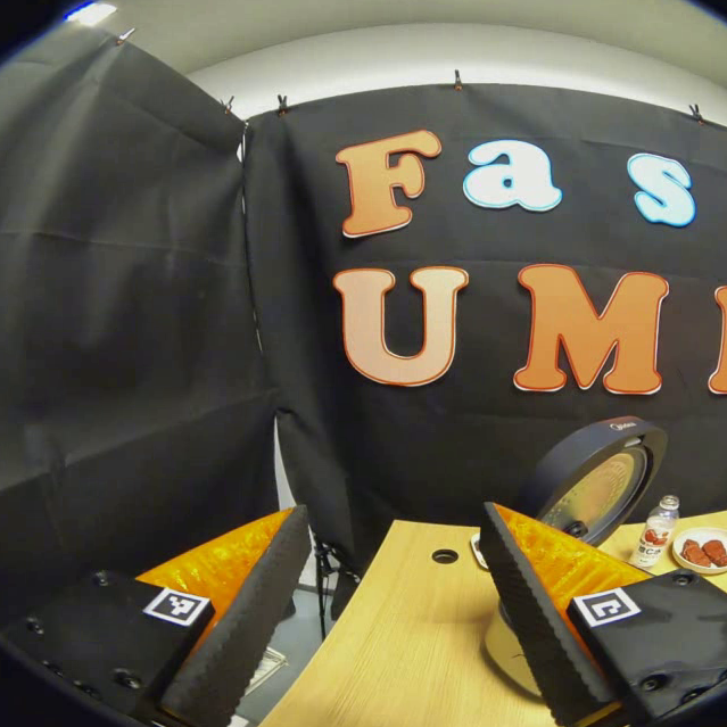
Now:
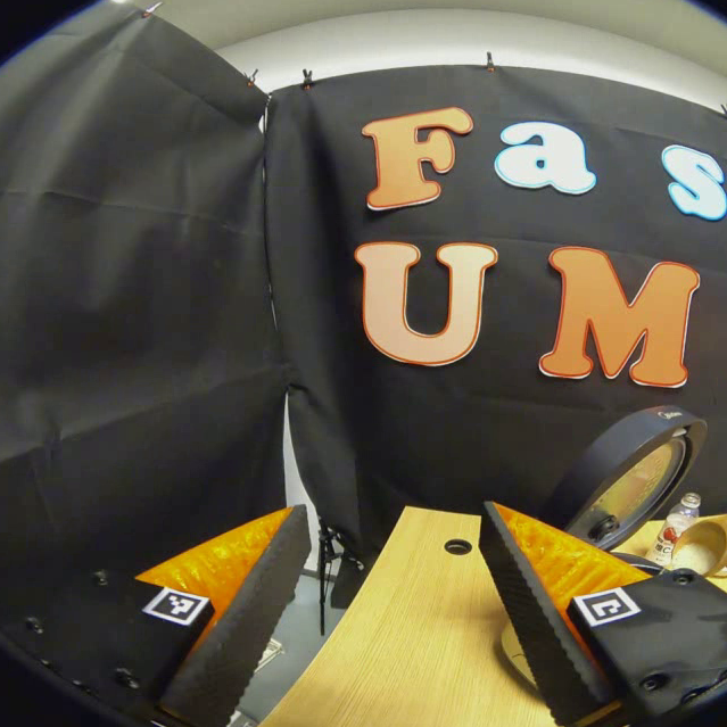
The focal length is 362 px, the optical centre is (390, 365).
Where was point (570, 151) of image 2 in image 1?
[536, 168]
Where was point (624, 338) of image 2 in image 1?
[595, 349]
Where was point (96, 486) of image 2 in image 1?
[100, 508]
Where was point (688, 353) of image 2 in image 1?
[661, 359]
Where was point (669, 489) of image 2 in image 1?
[636, 495]
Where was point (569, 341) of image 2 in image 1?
[541, 356]
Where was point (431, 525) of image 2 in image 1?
[419, 536]
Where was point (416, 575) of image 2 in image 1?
[405, 583]
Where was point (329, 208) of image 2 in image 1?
[307, 237]
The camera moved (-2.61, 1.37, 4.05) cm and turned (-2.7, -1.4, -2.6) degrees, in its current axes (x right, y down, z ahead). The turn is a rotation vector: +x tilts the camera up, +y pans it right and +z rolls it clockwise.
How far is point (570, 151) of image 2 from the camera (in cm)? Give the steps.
Match in image 1: (536, 168)
Lens distortion: too large to triangulate
Estimated depth ≈ 63.6 cm
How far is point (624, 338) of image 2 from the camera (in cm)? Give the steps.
Match in image 1: (595, 349)
Lens distortion: too large to triangulate
Estimated depth ≈ 66.2 cm
